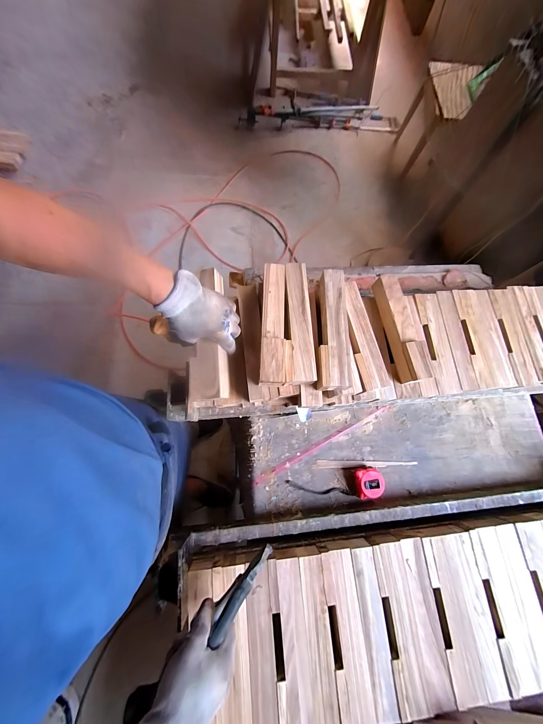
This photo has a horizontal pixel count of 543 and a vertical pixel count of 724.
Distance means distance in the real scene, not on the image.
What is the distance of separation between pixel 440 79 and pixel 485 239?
71.5 centimetres

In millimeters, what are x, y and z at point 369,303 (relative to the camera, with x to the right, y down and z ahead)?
(249, -148, 647)

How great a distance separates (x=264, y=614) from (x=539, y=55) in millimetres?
1420

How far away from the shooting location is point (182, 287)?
385 millimetres

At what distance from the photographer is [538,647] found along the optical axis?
452mm

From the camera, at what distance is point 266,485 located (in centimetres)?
58.7

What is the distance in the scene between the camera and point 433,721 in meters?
0.42

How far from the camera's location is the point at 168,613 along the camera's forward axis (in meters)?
1.02

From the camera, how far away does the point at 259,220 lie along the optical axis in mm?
1610

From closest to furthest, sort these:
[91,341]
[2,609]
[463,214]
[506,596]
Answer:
[2,609]
[506,596]
[463,214]
[91,341]

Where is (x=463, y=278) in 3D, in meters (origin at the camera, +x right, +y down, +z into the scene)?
(0.570, -0.249, 0.760)

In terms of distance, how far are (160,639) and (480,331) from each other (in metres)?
1.48

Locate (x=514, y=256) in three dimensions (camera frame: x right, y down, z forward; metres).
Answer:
(1.127, -0.491, 1.184)

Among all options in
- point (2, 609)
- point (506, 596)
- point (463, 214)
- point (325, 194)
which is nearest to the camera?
point (2, 609)

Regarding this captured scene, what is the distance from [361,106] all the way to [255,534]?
2.70 metres

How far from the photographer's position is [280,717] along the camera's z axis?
0.41 m

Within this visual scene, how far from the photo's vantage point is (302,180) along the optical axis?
5.817ft

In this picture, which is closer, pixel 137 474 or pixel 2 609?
pixel 2 609

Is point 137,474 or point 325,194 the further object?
point 325,194

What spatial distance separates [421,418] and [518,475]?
0.25m

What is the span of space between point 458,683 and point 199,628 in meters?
0.46

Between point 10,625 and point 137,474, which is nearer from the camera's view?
point 10,625

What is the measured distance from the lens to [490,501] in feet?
1.82
